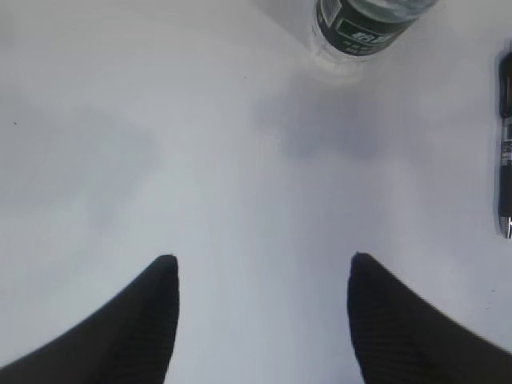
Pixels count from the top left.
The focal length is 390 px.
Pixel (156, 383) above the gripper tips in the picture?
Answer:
no
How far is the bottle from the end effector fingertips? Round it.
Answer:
about 16 centimeters
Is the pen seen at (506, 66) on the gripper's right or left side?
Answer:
right
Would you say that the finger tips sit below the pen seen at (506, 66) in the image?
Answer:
yes
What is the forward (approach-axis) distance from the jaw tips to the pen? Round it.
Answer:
about 19 centimeters
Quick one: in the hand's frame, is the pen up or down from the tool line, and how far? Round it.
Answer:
5 centimeters up
